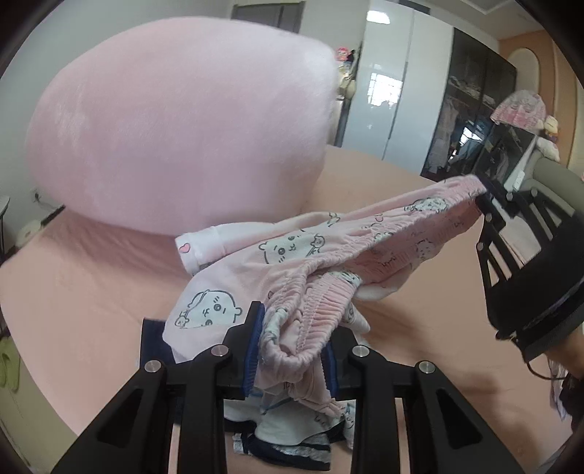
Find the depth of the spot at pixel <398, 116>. 147.4cm
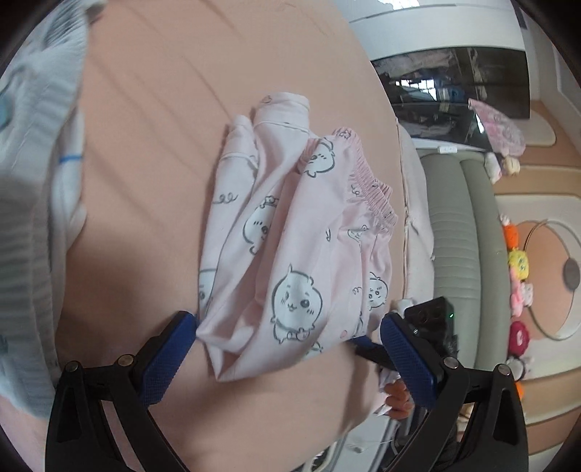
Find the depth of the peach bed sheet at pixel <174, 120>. 11.3cm
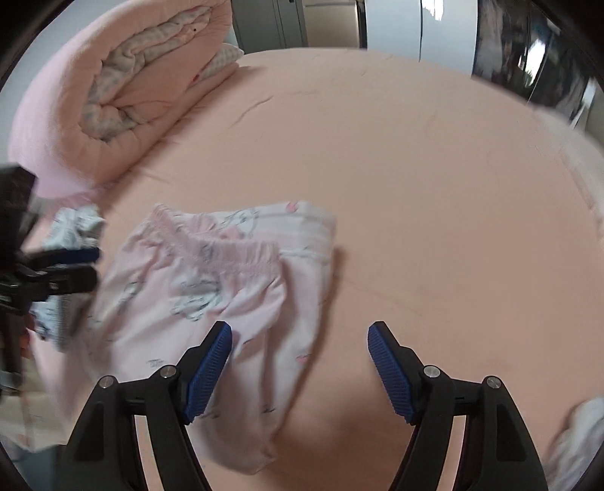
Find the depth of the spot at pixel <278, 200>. 22.4cm
